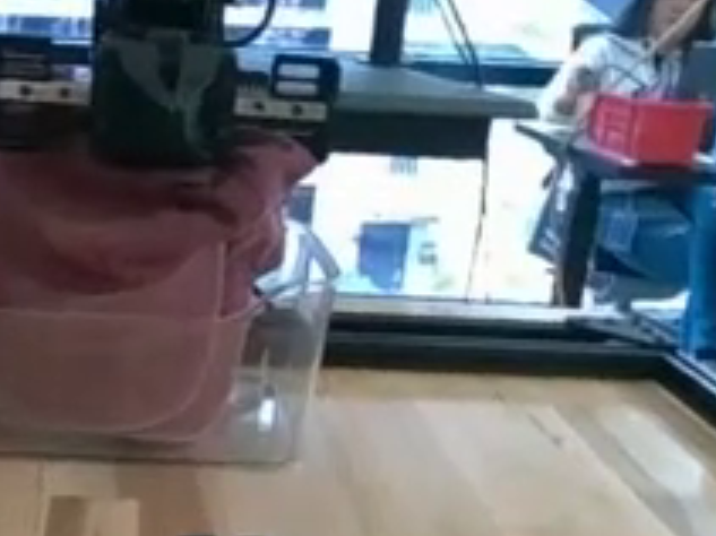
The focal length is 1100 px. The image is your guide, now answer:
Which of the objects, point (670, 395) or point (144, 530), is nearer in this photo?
point (144, 530)

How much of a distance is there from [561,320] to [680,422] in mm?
147

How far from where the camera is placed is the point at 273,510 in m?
0.55

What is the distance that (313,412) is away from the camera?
68.3 centimetres

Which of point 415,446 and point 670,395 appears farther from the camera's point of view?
point 670,395

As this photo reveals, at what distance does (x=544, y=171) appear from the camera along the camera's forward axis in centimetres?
303.0

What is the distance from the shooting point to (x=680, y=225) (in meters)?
3.07

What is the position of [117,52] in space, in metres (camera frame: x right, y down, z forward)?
(-0.118, -0.105, 0.538)

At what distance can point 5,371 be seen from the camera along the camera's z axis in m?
0.56

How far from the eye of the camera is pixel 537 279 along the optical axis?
306.7 cm

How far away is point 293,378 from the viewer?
0.60 meters

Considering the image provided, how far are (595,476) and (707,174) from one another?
2106 millimetres

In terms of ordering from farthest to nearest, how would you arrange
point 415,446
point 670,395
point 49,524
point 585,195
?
point 585,195
point 670,395
point 415,446
point 49,524

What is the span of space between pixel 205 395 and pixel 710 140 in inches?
90.61

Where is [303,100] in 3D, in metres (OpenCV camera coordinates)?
(-0.031, -0.086, 0.593)

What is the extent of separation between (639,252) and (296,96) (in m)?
2.59

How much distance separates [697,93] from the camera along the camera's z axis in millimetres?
2731

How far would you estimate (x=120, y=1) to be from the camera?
567 mm

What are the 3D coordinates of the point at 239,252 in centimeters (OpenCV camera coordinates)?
(-6.4, -0.8, 58.1)

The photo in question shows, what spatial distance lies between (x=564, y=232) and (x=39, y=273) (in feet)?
8.29

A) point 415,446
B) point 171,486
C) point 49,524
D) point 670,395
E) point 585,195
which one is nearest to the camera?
point 49,524

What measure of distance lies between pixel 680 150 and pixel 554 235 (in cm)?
45.7

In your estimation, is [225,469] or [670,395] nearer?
[225,469]
